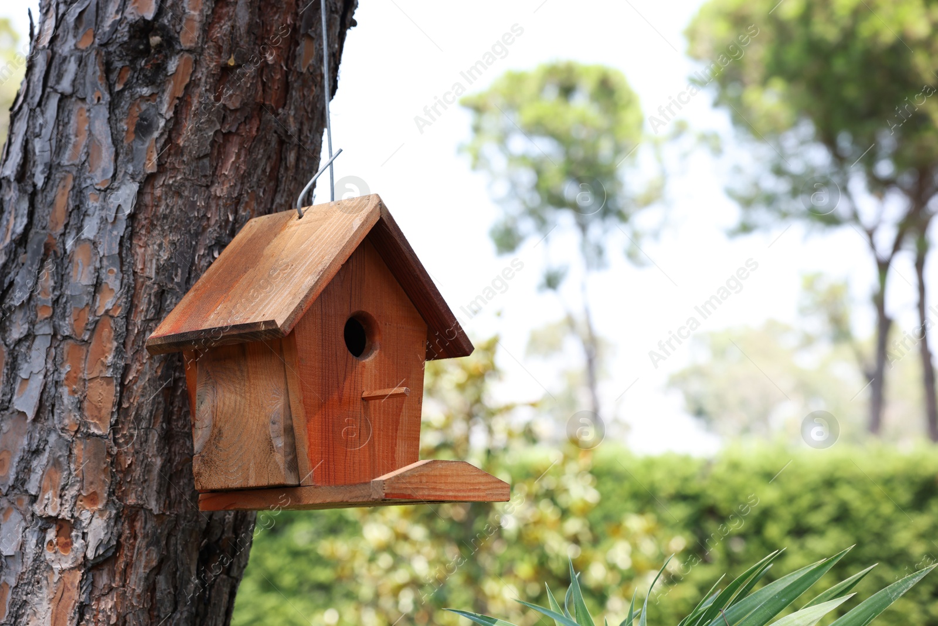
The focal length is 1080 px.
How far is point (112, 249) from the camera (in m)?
0.851
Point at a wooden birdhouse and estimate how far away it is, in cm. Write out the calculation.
Position in the image: (315, 367)
Edge pixels: (284, 212), (346, 505)
Span in pixels = √((346 - 284)² + (505 - 212)²) = 299 px
Actual span ≈ 22.0 cm
Depth = focal length · actual span / span in pixels = 1080 · 22.0 / 299 = 79.5 cm
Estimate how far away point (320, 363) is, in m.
0.782
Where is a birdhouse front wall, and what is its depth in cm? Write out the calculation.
Position in the image: (359, 382)
Edge pixels: (348, 483), (369, 237)
Span in pixels = √((369 - 348)² + (483 - 237)²) = 247 px
Actual span ≈ 18.6 cm
Depth = focal length · actual span / span in pixels = 1080 · 18.6 / 247 = 81.3 cm
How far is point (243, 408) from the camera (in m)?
0.786
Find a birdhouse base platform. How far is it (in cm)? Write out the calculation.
Position in the image: (370, 491)
Edge pixels: (199, 502), (506, 483)
Span in pixels = √((506 - 199)² + (502 - 483)²) = 308 px
Actual span ≈ 21.8 cm
Depth = focal length · actual span / span in pixels = 1080 · 21.8 / 308 = 76.4 cm
